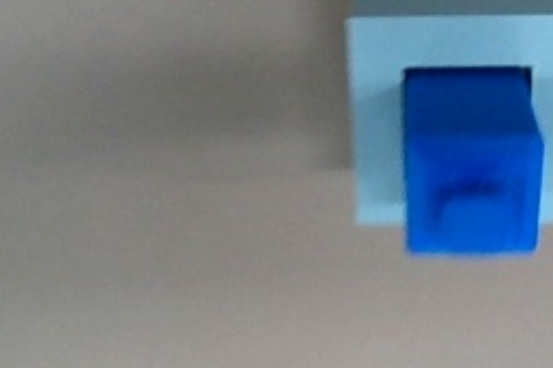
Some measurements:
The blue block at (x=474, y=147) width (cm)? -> Around 4.7 centimetres.
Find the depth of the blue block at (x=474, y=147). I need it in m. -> Around 0.280 metres.
